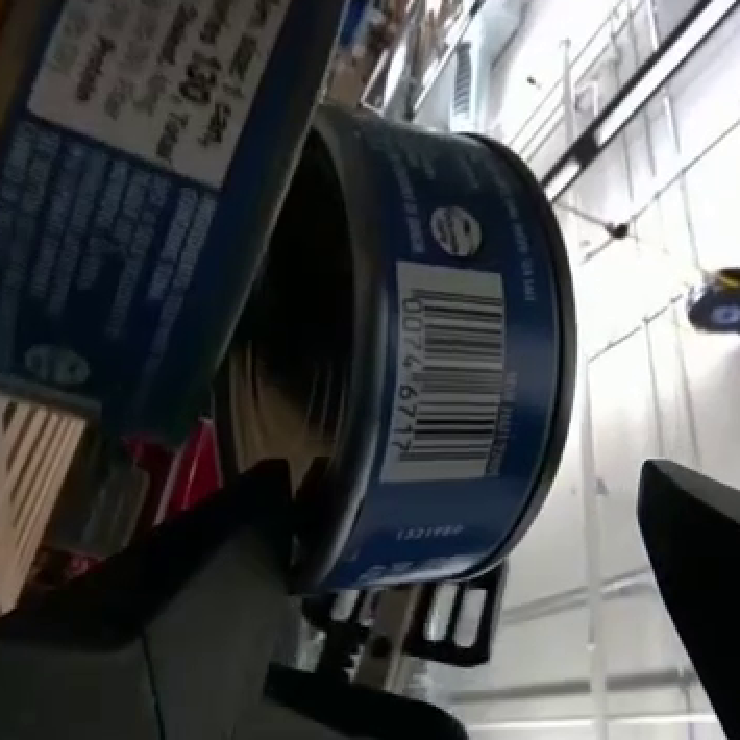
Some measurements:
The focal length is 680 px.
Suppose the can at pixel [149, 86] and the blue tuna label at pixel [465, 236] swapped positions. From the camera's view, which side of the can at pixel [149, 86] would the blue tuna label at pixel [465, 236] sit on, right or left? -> left
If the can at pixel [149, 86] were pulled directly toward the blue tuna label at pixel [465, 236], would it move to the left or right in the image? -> right
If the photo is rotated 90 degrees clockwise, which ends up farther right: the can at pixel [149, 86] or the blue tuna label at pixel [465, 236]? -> the can
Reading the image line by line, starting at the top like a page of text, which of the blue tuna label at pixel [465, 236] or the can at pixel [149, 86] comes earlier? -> the can
